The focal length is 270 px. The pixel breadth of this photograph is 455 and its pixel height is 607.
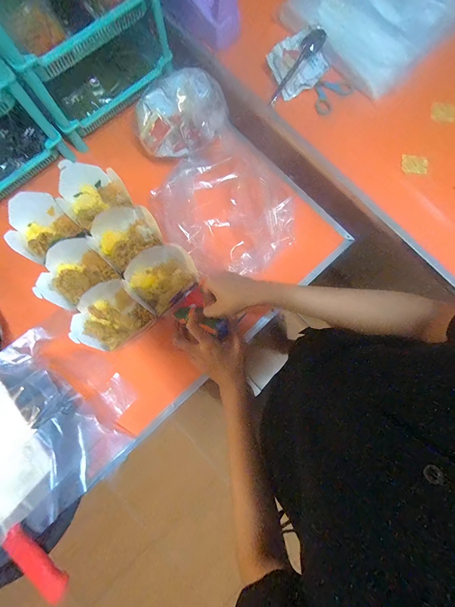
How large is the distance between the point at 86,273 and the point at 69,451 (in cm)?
31.1

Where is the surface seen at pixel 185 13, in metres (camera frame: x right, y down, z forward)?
(-0.084, -0.577, 0.540)

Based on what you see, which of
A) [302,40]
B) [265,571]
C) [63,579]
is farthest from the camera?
[302,40]

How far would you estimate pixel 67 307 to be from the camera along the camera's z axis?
49.5 cm

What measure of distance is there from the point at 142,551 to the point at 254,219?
0.733 meters

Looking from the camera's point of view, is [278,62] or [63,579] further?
[278,62]

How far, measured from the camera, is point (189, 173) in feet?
1.973

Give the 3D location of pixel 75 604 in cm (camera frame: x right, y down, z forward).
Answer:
(-24.1, 47.8, 43.2)

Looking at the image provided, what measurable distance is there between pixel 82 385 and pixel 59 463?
155 millimetres

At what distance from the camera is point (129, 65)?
0.596 m

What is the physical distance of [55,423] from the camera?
440 millimetres

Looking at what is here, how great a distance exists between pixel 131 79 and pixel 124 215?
1.125 ft

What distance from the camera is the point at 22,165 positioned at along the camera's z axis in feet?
1.958

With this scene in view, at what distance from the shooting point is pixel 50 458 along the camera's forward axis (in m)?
0.414

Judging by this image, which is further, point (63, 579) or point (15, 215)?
point (15, 215)

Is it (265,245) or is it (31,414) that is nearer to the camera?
(31,414)

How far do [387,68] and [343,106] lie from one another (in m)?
0.096

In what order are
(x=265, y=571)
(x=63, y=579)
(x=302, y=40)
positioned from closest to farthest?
(x=265, y=571) < (x=63, y=579) < (x=302, y=40)

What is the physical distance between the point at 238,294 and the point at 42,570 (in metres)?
0.524

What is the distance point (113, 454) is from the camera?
50.1 centimetres

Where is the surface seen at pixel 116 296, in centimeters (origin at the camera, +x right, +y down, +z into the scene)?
(-22.2, -1.4, 54.4)

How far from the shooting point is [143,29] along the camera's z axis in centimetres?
54.8

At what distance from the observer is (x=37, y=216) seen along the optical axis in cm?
55.6
